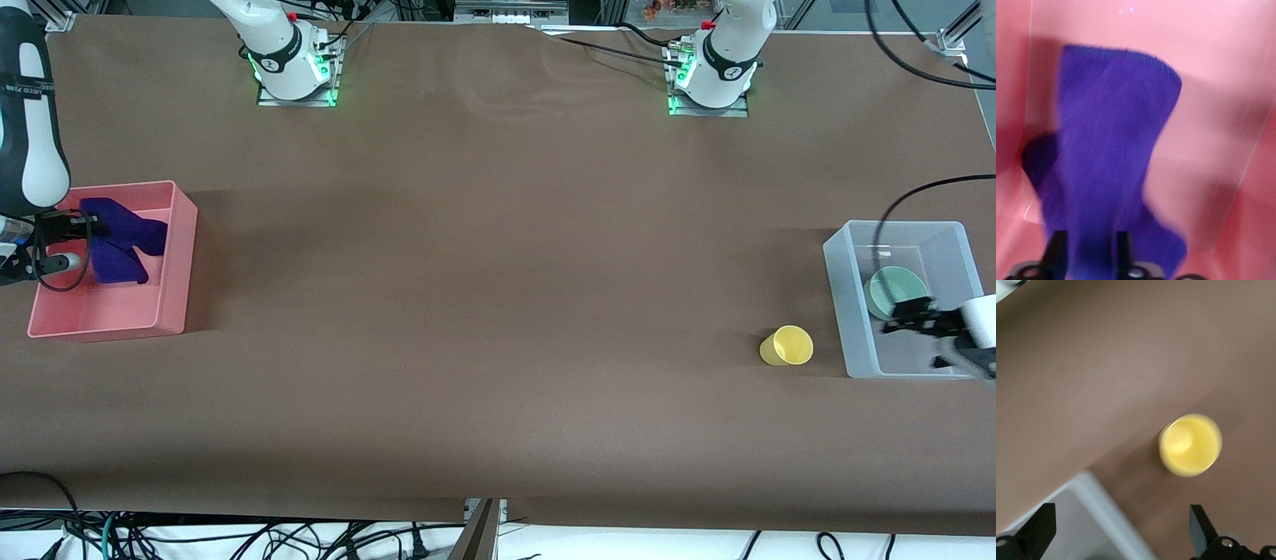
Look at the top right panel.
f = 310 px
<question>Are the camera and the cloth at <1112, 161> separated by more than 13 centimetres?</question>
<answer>yes</answer>
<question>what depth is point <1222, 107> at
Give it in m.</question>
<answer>0.282 metres</answer>
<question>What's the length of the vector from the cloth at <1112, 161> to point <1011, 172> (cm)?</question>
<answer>13.6 centimetres</answer>
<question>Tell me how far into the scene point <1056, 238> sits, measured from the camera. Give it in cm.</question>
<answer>14.7 centimetres</answer>
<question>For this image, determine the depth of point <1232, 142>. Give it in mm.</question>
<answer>298 millimetres</answer>
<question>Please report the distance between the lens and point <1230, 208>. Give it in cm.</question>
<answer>33.0 centimetres</answer>
